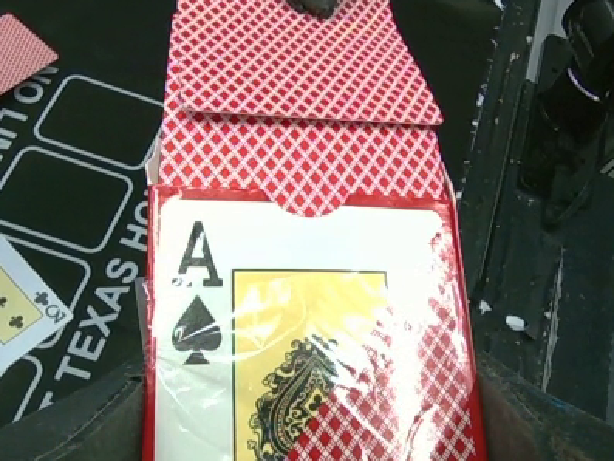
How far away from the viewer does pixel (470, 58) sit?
approx. 61.6 cm
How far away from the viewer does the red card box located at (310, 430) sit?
approx. 10.7 cm
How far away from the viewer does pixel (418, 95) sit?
approx. 14.9 cm
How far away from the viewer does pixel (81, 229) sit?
approx. 47.0 cm
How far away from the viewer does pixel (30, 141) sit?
approx. 49.9 cm
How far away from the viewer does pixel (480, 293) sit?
approx. 50.0 cm
